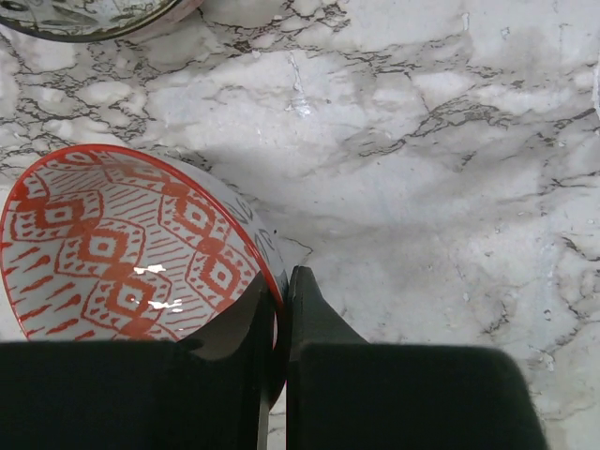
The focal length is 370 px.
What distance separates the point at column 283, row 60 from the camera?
162 mm.
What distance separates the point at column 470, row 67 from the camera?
156 mm.
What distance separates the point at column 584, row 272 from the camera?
172 mm.
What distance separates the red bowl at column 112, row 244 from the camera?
166 mm.
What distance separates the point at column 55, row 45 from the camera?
169 mm.
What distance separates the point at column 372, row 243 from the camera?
178 mm.
